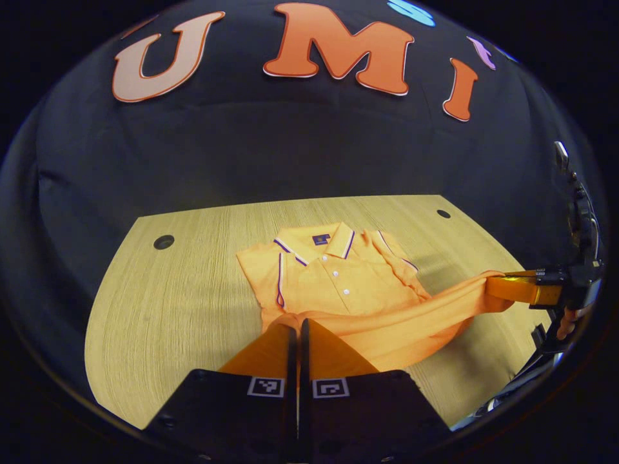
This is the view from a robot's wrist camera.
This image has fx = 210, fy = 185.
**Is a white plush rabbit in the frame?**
No

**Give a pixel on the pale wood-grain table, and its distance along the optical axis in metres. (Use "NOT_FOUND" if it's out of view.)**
(176, 310), 0.273 metres

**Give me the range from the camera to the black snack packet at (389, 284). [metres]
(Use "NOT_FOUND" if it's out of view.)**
NOT_FOUND

